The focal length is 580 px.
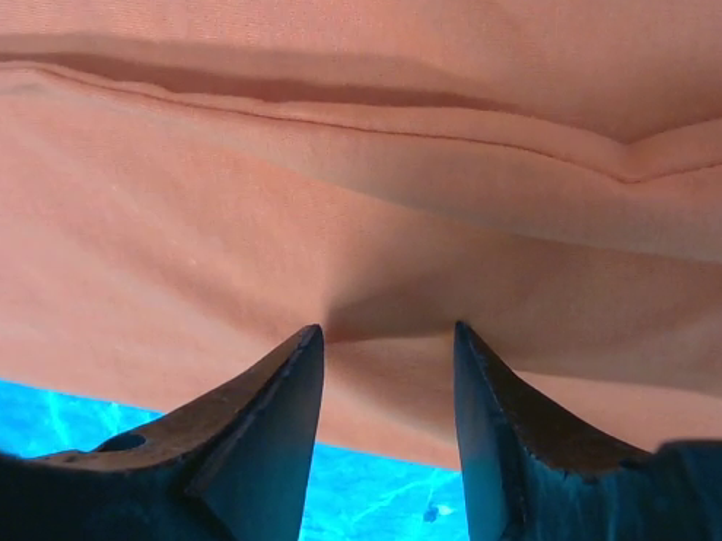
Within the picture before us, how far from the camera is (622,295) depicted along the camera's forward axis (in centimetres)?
12.6

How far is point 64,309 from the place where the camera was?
0.632 ft

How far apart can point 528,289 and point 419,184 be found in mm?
37

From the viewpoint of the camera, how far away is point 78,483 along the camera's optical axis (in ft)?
0.147

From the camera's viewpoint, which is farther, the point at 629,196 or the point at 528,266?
the point at 528,266

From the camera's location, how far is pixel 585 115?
0.107 m

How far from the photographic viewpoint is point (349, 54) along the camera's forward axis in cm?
11.5

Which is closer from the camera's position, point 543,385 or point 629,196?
point 629,196

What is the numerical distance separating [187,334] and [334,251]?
65mm

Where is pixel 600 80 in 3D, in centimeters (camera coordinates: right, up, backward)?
(4.4, 3.5, -10.2)

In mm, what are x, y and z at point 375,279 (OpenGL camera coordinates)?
(4, -2, -145)

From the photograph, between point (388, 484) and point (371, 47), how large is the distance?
0.151m

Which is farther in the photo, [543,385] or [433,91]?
[543,385]

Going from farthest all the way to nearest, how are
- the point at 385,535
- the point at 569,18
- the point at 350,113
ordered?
the point at 385,535 → the point at 350,113 → the point at 569,18

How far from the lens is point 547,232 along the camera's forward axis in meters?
0.121

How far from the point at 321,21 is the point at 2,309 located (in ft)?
0.517

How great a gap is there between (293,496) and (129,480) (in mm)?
72

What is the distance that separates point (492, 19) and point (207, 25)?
0.059 meters

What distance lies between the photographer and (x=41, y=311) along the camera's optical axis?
0.645 ft

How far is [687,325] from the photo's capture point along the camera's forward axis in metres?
0.124

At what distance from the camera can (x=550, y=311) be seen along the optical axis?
0.440 ft

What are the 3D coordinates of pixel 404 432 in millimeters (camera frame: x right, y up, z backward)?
(14, -51, -180)

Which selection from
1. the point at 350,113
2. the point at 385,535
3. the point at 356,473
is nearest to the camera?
the point at 350,113
